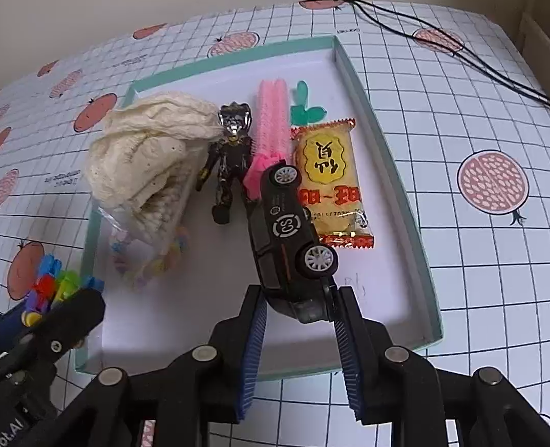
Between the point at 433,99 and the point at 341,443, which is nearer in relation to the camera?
the point at 341,443

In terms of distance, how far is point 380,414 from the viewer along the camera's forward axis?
0.065 meters

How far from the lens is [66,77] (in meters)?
0.438

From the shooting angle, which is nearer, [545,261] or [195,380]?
[195,380]

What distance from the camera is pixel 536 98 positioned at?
0.234 m

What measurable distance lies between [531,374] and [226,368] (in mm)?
201

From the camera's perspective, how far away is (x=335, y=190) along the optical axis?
0.647ft

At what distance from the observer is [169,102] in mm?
201

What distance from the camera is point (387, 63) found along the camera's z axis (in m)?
0.292

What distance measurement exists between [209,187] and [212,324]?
10.7 cm

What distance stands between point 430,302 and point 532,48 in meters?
0.486

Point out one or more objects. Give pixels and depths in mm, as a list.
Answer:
- black toy car (288, 240): 114 mm

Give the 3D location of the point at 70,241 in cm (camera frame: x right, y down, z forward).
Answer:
(-19.7, 1.8, 25.6)

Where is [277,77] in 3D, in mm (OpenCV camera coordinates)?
(1, -150, 299)

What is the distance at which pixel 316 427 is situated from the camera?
15.8 centimetres

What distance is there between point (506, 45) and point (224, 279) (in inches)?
17.51

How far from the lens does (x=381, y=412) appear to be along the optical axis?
65 millimetres

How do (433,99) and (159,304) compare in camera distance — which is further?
(433,99)
